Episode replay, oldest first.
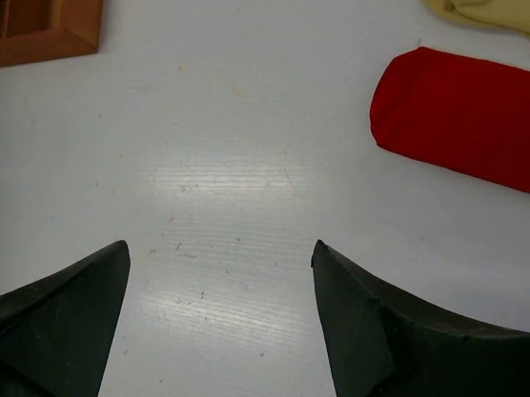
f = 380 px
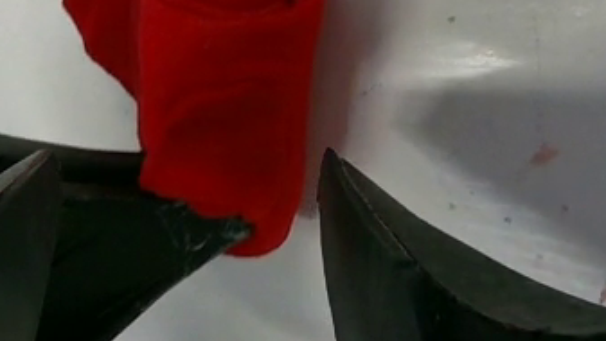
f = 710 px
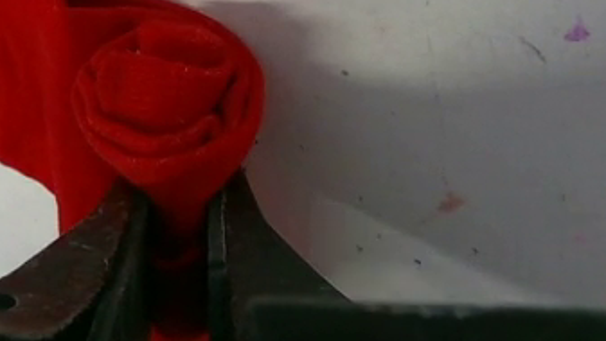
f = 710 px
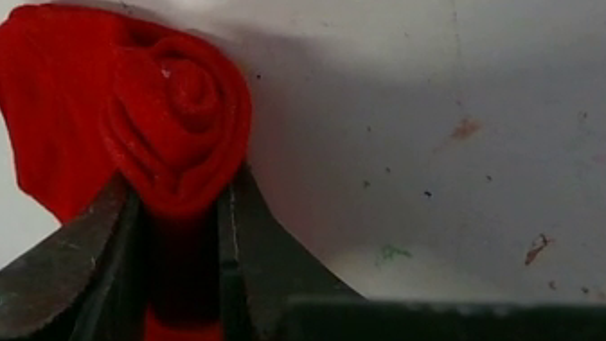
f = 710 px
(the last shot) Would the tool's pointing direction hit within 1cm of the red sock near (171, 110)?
no
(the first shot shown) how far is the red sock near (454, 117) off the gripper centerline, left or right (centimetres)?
About 16.3cm to the right, I think.
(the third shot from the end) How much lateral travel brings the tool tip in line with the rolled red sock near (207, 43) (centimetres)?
0.4cm to the right or so.
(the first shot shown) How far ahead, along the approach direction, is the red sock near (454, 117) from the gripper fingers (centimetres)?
Approx. 14.0cm.
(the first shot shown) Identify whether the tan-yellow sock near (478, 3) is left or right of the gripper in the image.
Right, no doubt.
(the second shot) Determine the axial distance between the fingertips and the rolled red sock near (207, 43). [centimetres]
Roughly 2.2cm ahead of the tips.
